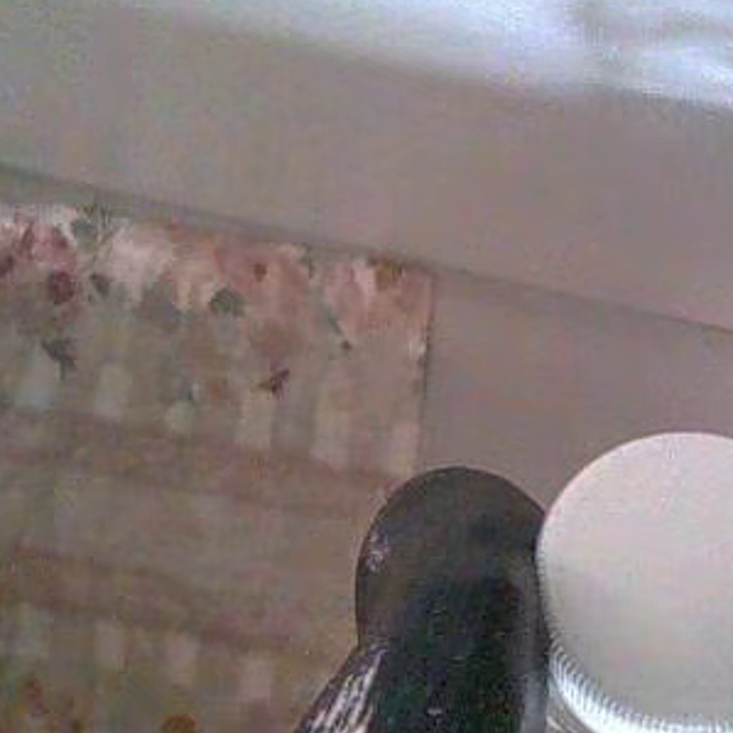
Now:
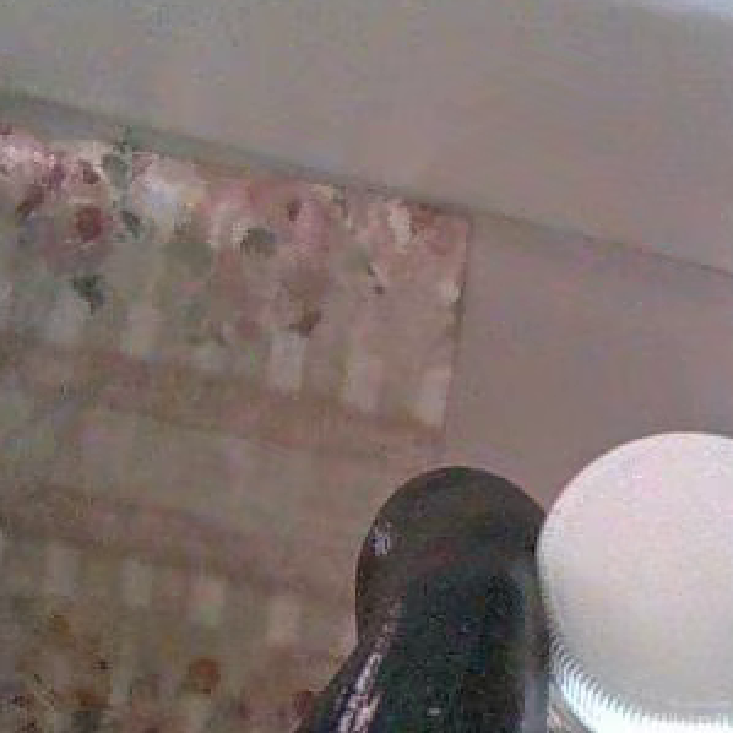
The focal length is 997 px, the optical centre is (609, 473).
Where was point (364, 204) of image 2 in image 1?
[330, 263]
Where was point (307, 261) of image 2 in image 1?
[275, 319]
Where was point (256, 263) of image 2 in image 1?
[224, 323]
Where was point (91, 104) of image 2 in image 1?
[59, 172]
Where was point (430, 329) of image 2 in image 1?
[397, 385]
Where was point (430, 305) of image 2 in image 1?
[396, 360]
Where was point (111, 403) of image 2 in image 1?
[83, 464]
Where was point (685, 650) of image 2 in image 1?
moved
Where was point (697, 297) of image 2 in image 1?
[661, 347]
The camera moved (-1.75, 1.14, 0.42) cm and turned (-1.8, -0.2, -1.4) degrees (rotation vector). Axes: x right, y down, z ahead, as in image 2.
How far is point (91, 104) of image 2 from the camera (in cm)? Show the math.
Same point in image 1: (59, 172)
Lens distortion: small
Corrected for the turn = (59, 172) rotated by (1.8, 0.2, 1.4) degrees = (66, 125)
Disparity in x = 66 - 91 = -25 px
Pixels from centre = 66 - 609 = -543 px
Depth = (focal length · move right - pixels from centre · move ahead) / disparity = (997 · (-1.75) - (-543) · 0.42) / (-25) = (-1744.75 - (-228.06)) / (-25) = -1516.69 / (-25) = 60.7 cm
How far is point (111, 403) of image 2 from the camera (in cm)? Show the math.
Same point in image 1: (83, 464)
Lens distortion: small
Corrected for the turn = (83, 464) rotated by (1.8, 0.2, 1.4) degrees = (88, 420)
Disparity in x = 88 - 111 = -23 px
Pixels from centre = 88 - 609 = -521 px
Depth = (focal length · move right - pixels from centre · move ahead) / disparity = (997 · (-1.75) - (-521) · 0.42) / (-23) = (-1744.75 - (-218.82)) / (-23) = -1525.93 / (-23) = 66.3 cm
